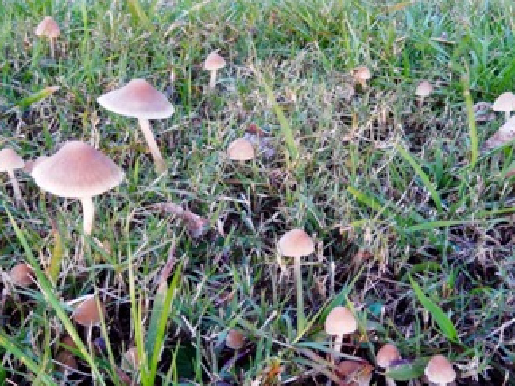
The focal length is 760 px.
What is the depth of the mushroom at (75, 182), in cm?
33.4
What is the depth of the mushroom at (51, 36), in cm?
49.5
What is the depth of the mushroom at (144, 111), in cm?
39.2
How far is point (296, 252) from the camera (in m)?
0.325
